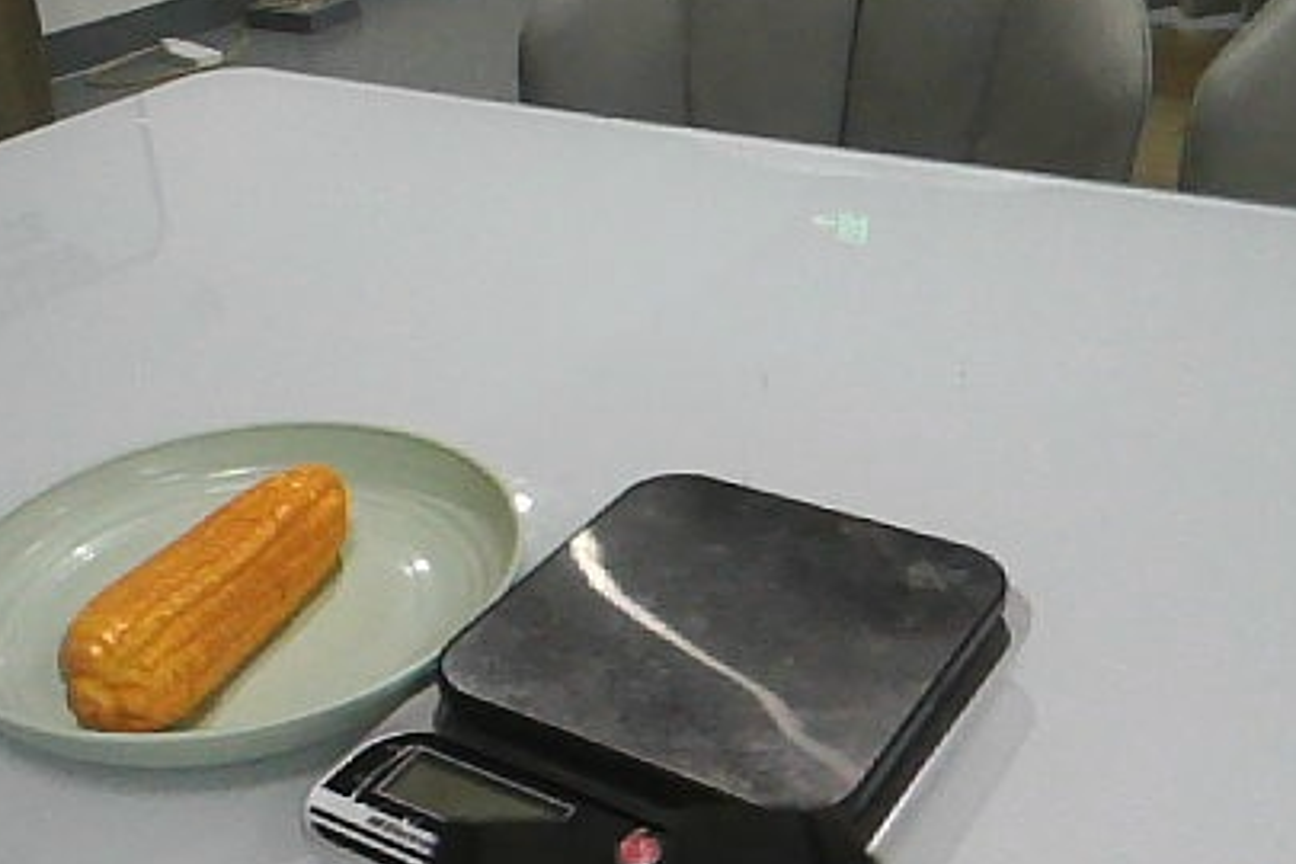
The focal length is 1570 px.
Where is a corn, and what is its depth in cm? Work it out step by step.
Location: (161, 638)
Edge pixels: (161, 551), (258, 648)
Size in the image = sqrt((258 - 161)**2 + (648 - 551)**2) = 137 px
Real size ~ 4.4 cm
Distance = focal length * real size / size in the image = 1570 * 4.4 / 137 = 50.4 cm
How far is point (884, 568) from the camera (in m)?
0.497
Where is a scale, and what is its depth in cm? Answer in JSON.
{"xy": [724, 638], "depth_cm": 46.8}
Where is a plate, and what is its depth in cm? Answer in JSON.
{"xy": [433, 542], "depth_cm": 58.3}
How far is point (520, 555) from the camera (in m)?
0.531
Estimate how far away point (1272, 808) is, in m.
0.453
